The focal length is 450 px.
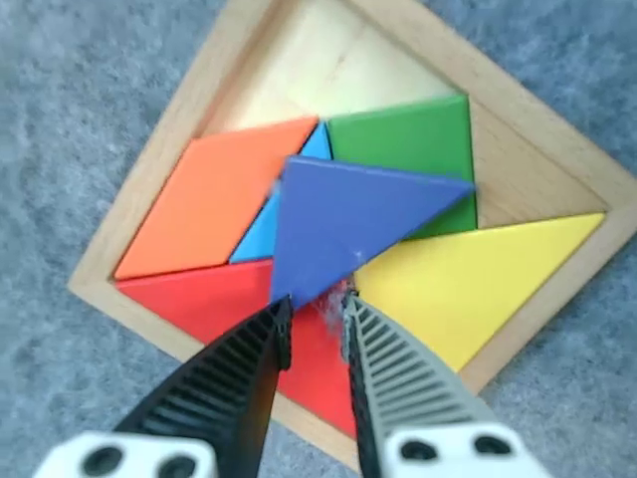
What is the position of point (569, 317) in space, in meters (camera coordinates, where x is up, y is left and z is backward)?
(-0.024, -0.076, -0.137)

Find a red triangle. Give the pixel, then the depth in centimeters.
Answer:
(230, 310), 13.2 centimeters

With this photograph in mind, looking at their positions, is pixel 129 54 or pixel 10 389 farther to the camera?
pixel 10 389

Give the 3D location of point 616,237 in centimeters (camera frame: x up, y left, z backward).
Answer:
(0.1, -8.0, -12.1)

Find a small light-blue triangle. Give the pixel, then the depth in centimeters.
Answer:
(261, 232), 12.5 centimeters

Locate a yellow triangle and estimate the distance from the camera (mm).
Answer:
(468,280), 125 mm

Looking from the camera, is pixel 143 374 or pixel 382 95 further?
pixel 143 374

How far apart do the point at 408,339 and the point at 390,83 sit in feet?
0.216

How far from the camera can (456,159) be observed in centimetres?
11.6

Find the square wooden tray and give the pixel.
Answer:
[150,164]

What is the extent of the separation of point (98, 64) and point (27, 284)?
0.242ft

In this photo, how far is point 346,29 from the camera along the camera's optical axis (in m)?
0.116

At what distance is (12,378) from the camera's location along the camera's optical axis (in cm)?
15.6

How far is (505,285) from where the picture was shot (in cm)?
12.5

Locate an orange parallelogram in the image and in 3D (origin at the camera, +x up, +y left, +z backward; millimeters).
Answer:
(214, 209), at (8, 28, -124)

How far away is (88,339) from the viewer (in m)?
0.150

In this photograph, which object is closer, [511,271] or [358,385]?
[358,385]

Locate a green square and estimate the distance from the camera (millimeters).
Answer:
(408, 134), 115 millimeters

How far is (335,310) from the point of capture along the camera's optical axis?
0.405ft

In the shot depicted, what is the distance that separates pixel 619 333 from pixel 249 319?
0.112 meters

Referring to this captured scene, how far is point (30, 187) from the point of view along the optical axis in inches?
5.34

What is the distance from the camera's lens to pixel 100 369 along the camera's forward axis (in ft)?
0.501

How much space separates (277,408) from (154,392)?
6.0 centimetres
